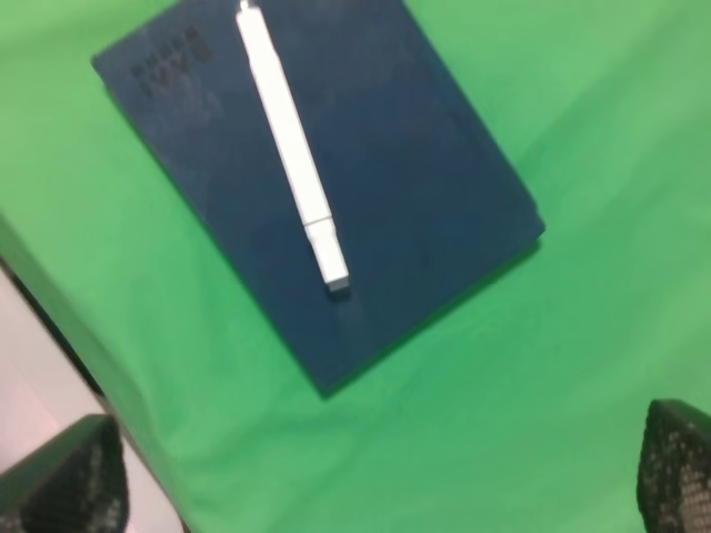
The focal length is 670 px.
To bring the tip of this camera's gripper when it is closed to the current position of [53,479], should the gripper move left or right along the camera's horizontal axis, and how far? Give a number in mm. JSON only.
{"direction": "left", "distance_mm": 45}

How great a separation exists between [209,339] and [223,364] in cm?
1.6

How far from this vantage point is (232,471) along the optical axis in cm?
37.8

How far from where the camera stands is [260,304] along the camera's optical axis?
37.1cm

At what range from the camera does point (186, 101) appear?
0.357 m

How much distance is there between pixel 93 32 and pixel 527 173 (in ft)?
0.829

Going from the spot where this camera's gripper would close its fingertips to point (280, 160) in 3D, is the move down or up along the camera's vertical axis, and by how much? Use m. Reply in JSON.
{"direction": "up", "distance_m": 0.087}

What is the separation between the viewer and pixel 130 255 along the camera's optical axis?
1.218ft

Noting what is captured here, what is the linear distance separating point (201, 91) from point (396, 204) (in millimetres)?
119

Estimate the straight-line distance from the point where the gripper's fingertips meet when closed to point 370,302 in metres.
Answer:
0.254

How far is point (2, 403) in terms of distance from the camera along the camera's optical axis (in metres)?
0.404

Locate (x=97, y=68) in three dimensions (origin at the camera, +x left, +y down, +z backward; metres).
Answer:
(0.135, -0.103, -0.354)

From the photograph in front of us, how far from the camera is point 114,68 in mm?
354

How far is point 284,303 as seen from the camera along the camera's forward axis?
370 mm

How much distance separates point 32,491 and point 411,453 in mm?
315

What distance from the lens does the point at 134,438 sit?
15.56 inches

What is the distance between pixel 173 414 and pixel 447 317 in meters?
0.162

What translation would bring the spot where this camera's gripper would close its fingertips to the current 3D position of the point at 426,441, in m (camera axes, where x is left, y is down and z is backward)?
(-0.036, 0.070, -0.268)

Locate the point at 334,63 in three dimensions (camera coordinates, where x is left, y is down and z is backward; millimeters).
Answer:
(12, -110, -366)

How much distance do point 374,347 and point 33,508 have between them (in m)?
0.290

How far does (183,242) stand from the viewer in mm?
373

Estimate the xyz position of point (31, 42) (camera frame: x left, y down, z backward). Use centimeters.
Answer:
(17.5, -12.1, -36.7)
